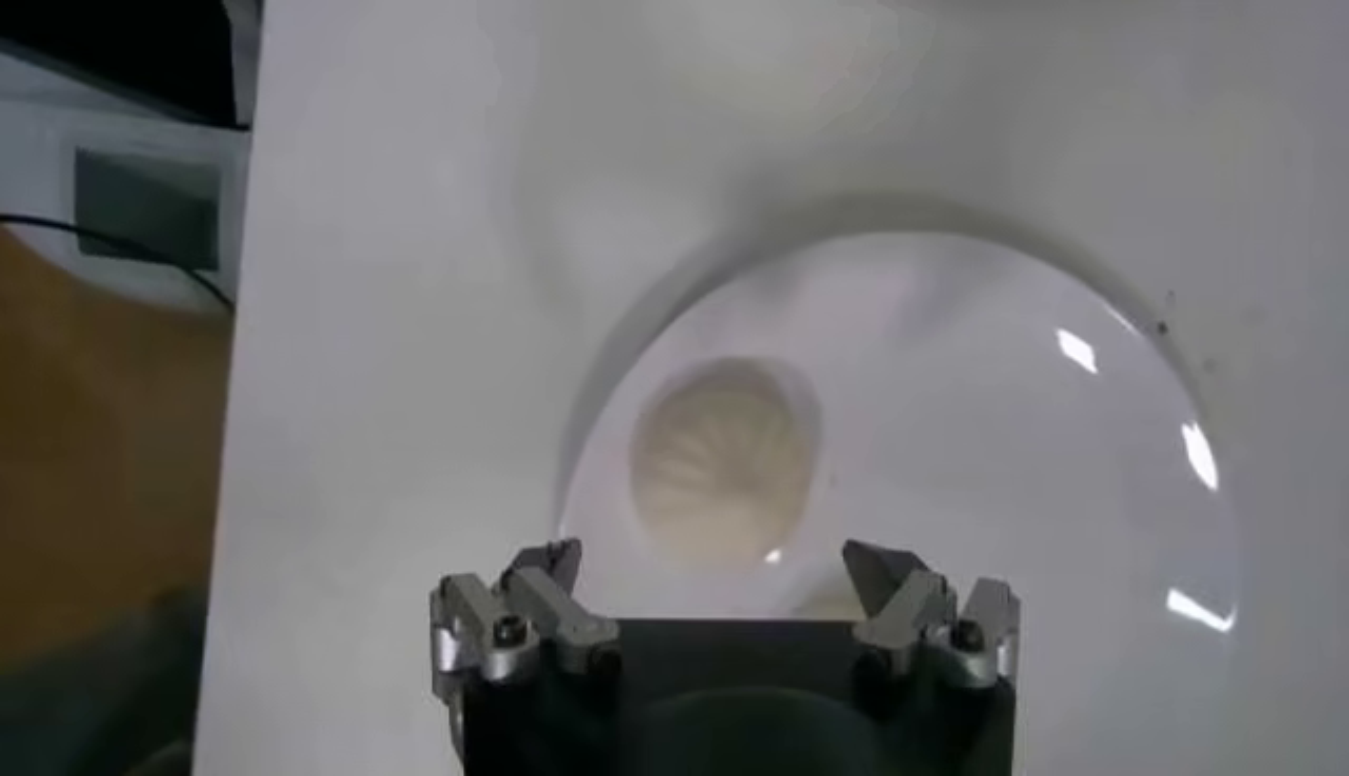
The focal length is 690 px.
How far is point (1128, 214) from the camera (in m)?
0.337
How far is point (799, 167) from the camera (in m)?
0.329
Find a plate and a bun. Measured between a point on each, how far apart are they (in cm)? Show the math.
Plate: pixel (1014, 424), depth ≈ 33.3 cm
Bun: pixel (724, 462), depth ≈ 32.0 cm
Difference across the image ≈ 14.3 cm
Depth difference = 33.3 - 32.0 = 1.3 cm
Straight-line distance = √(difference across the image² + depth difference²) = √(14.3² + 1.3²) = 14.4 cm
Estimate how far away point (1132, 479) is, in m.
0.335
